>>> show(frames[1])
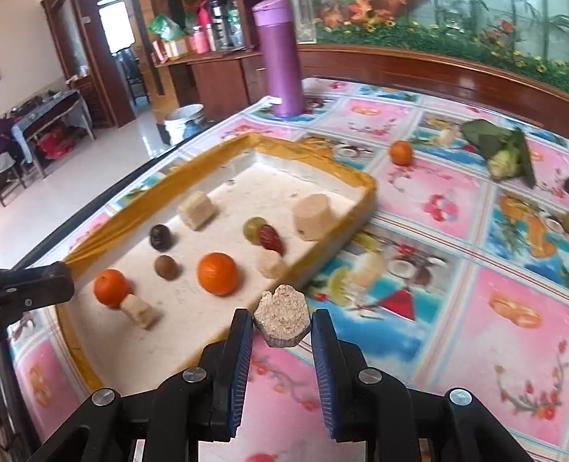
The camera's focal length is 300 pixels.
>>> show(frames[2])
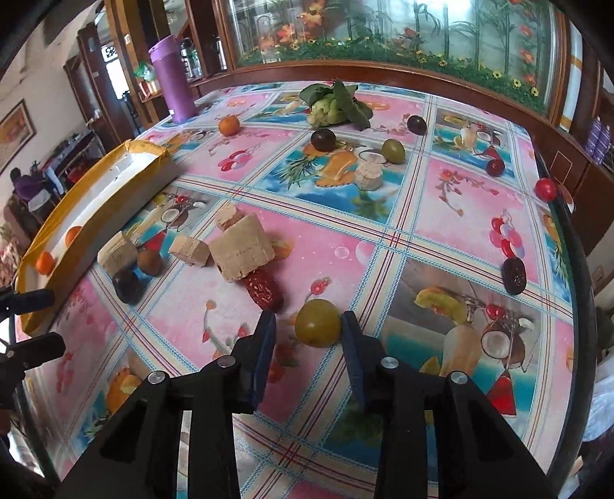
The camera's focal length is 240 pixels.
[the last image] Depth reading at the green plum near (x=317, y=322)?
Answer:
11.1 centimeters.
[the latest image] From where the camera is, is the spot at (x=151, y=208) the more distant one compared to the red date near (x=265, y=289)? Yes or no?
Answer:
Yes.
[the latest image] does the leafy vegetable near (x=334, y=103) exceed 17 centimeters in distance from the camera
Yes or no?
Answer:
Yes.
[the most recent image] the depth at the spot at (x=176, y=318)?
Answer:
14.1 centimeters.
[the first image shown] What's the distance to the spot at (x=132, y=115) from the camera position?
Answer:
341.8 centimeters.
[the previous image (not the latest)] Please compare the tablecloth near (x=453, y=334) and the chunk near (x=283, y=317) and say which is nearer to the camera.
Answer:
The chunk.
